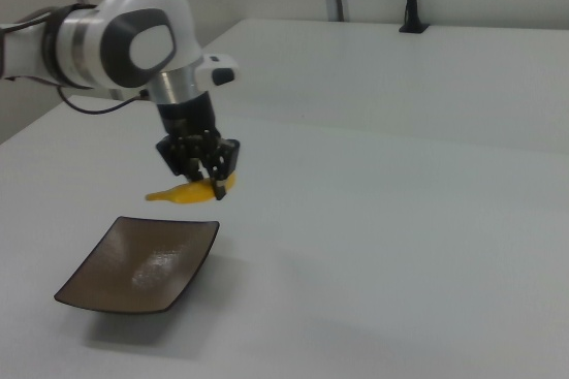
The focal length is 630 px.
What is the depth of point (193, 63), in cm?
83.9
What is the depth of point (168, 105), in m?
0.881
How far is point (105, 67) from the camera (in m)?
0.722
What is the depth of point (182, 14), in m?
0.810
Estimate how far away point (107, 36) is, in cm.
71.5
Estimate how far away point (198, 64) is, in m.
0.849
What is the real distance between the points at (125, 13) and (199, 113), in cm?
18.4
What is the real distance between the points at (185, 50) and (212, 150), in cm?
15.7
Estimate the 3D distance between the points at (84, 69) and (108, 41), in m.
0.052
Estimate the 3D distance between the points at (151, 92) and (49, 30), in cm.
14.9
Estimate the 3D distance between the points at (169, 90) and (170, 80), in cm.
1.5
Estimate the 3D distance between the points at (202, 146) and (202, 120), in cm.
4.7
